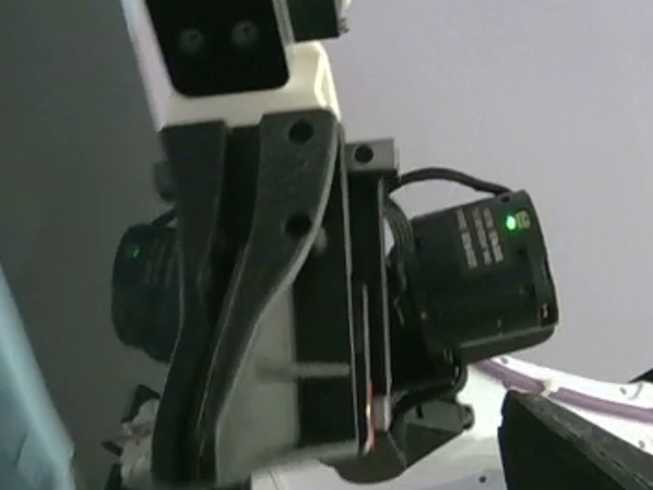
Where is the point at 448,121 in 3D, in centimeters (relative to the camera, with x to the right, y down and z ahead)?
(12.2, -12.4, 82.7)

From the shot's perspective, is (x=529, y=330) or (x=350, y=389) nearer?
(x=350, y=389)

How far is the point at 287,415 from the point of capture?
20.3 centimetres

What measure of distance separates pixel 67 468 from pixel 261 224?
0.366 ft

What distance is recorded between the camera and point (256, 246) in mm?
208

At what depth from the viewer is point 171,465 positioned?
0.161 metres

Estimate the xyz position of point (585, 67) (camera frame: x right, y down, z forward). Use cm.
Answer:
(24.7, -16.9, 79.1)

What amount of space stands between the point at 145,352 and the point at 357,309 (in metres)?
0.082

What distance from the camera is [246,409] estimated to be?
17.6cm

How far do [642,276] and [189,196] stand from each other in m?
0.704

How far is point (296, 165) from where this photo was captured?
22.6 centimetres

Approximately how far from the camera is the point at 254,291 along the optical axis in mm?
194

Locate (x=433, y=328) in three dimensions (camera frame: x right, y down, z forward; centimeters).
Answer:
(4.1, 3.2, 31.0)

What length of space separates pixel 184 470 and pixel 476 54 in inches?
27.94

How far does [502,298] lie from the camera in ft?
0.993

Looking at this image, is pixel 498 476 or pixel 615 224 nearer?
pixel 498 476

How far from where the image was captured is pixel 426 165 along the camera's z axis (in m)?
0.841

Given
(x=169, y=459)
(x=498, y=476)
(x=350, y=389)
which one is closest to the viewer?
(x=169, y=459)

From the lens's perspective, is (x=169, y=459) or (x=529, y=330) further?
(x=529, y=330)

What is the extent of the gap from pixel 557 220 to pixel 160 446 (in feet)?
2.372

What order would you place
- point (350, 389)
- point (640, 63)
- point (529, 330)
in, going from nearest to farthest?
1. point (350, 389)
2. point (529, 330)
3. point (640, 63)

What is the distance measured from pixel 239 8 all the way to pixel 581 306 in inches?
26.69

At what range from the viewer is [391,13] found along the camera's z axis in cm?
81.2
